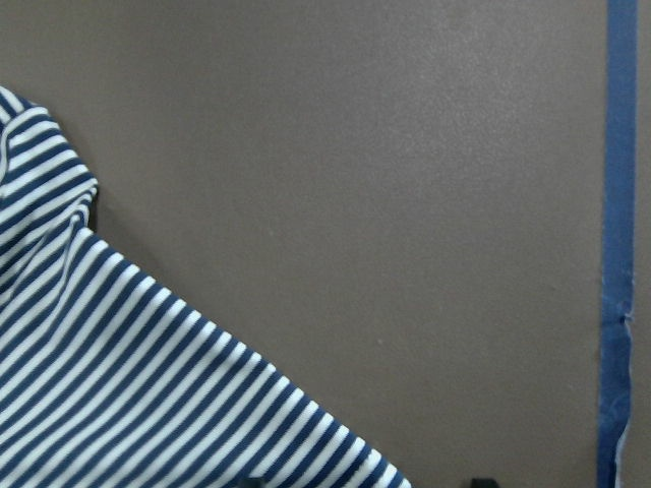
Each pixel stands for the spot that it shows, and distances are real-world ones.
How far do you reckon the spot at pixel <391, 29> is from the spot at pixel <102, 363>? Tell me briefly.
6.1 in or so.

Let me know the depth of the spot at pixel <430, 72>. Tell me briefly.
Close to 6.6 in.

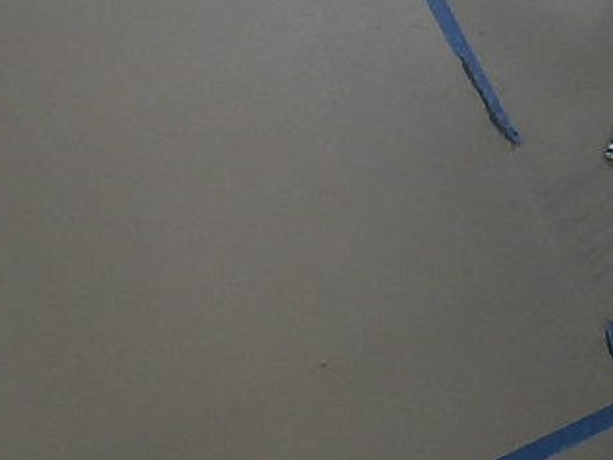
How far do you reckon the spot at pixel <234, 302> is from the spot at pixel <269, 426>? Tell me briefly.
2.4 in or so.

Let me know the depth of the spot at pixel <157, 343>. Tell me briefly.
Close to 16.9 in.

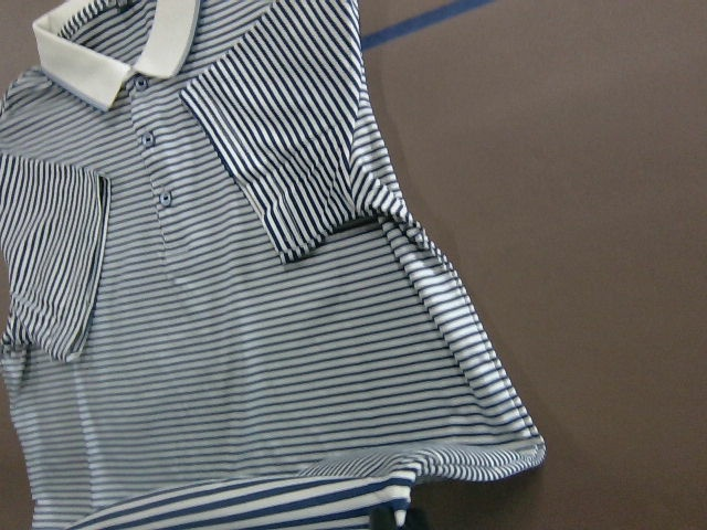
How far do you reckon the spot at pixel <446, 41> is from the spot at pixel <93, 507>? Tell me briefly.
18.5 in or so.

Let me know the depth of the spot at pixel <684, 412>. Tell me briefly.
Close to 11.6 in.

